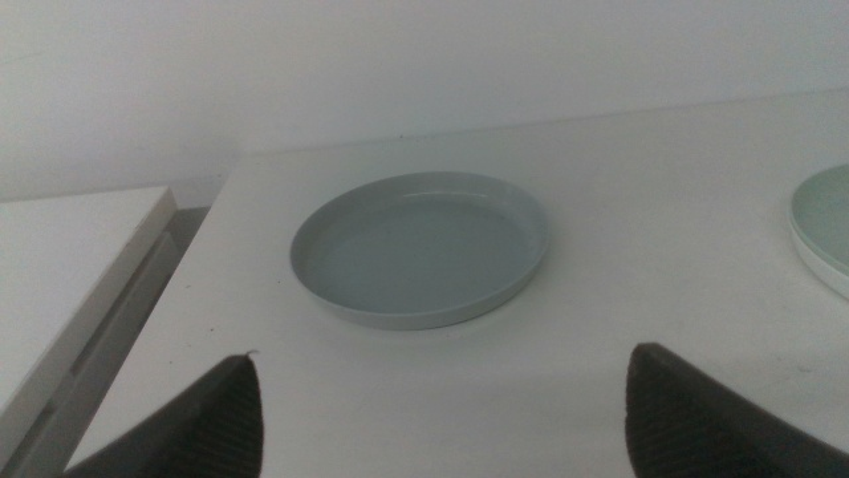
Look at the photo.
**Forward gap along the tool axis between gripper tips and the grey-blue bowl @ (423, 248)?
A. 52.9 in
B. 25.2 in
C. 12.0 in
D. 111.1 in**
C.

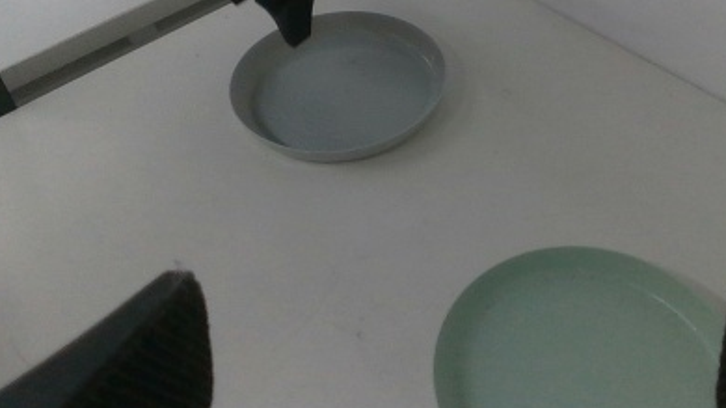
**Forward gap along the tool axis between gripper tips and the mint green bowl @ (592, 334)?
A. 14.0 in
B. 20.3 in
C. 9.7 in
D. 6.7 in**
A.

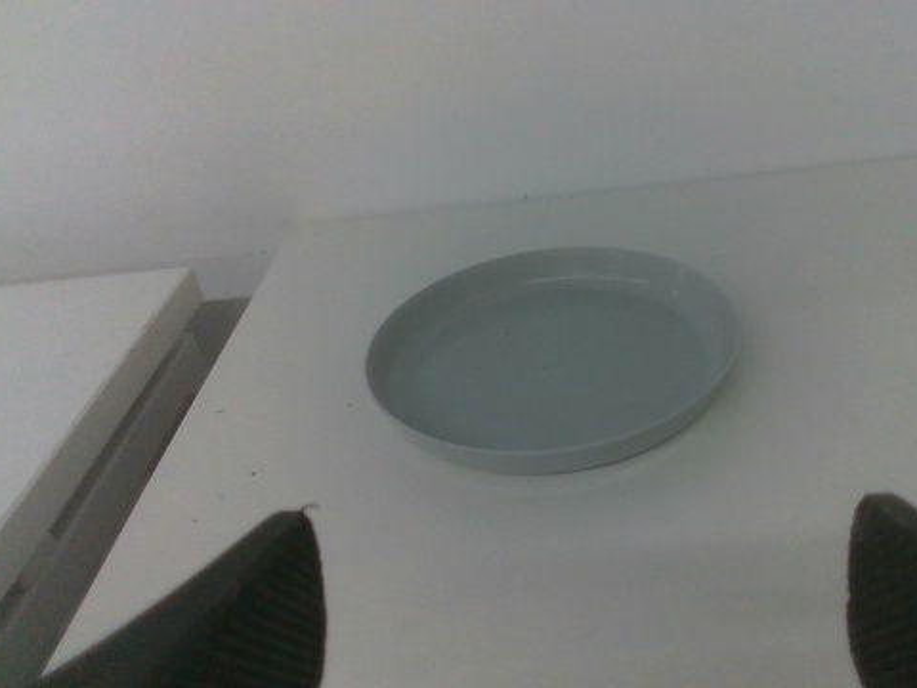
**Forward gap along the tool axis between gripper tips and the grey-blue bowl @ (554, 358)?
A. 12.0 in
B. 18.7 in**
A.

